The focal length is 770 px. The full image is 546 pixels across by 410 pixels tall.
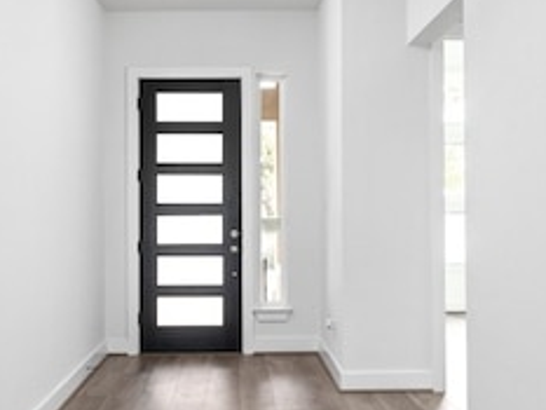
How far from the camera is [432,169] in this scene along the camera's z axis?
4.90 metres

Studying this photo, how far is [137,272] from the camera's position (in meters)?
6.18

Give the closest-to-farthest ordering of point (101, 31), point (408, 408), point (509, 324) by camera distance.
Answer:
point (509, 324)
point (408, 408)
point (101, 31)

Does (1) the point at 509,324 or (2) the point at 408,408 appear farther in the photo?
(2) the point at 408,408

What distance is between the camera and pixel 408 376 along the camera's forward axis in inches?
194

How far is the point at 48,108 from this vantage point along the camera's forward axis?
14.0 ft

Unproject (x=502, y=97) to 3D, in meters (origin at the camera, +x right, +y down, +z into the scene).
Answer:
(0.93, -0.44, 3.20)

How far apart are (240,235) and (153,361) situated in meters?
1.21

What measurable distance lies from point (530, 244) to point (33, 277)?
2.39 m

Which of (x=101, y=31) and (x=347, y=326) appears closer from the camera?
(x=347, y=326)

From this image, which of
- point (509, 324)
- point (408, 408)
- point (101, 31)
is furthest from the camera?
point (101, 31)

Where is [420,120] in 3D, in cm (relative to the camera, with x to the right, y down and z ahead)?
(93, -54, 494)

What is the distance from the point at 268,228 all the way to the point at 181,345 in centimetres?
118

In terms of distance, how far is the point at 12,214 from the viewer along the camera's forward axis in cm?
354

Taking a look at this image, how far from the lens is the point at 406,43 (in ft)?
16.1

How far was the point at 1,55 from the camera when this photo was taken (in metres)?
3.34

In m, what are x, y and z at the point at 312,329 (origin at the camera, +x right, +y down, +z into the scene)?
(0.31, 0.99, 6.27)

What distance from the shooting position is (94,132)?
5734 millimetres

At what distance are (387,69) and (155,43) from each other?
7.07ft

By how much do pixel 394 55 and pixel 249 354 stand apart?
8.69 ft

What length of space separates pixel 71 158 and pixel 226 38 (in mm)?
1912

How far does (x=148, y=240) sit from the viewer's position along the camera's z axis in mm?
6229

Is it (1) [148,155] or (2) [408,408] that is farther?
(1) [148,155]
